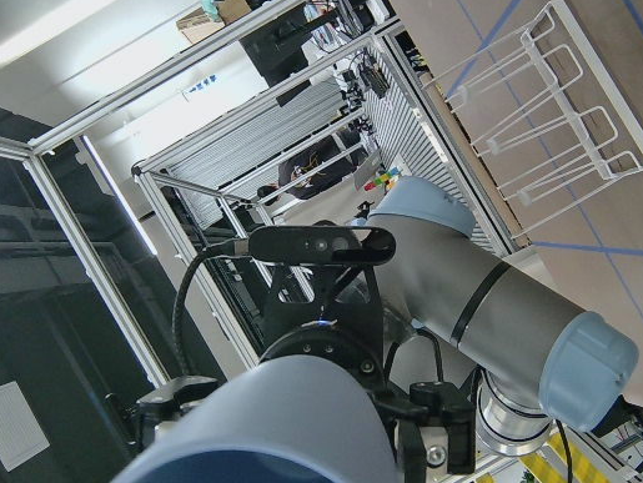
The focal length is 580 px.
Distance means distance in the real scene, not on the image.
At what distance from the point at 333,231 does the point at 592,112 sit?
0.545 meters

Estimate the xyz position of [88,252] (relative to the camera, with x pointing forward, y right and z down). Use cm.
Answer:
(138.3, -54.6, 2.6)

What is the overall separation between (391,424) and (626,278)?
0.825 m

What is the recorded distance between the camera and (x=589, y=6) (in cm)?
60.6

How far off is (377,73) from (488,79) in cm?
114.4

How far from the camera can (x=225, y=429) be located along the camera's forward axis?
13.7 cm

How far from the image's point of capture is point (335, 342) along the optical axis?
338 mm

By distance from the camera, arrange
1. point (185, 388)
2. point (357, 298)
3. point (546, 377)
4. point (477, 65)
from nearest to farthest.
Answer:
point (185, 388)
point (357, 298)
point (546, 377)
point (477, 65)

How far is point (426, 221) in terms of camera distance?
1.463ft

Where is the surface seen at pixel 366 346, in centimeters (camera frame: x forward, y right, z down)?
(35.0, 2.7, 6.4)

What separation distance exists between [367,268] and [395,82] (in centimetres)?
171.6

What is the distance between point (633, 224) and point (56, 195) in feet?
4.009

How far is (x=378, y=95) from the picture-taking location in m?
2.209

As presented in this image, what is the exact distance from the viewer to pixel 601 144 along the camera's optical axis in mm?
752

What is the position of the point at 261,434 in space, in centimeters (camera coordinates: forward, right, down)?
(13.5, -1.4, 4.5)

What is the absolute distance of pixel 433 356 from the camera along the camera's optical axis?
0.514 m

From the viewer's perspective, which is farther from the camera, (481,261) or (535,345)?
(481,261)

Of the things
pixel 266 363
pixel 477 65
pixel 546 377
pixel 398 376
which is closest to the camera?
pixel 266 363

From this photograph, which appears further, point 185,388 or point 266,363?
point 185,388

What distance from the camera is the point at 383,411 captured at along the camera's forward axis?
244 mm

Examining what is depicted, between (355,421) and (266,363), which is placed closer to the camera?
(355,421)

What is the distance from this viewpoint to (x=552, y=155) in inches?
36.37

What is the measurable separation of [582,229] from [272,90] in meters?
1.342
